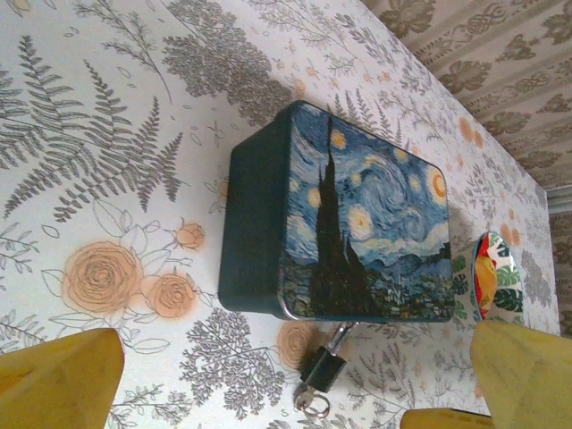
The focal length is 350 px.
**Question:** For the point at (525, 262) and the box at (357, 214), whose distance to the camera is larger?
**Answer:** The point at (525, 262)

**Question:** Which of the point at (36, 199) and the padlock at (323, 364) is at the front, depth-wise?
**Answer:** The point at (36, 199)

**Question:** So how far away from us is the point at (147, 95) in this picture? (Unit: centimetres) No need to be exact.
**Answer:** 23 centimetres

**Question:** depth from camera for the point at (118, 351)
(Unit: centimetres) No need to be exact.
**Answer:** 9 centimetres

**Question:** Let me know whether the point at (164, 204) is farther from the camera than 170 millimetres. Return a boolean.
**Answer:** True

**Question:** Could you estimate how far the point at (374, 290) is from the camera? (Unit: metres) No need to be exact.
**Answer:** 0.22 metres

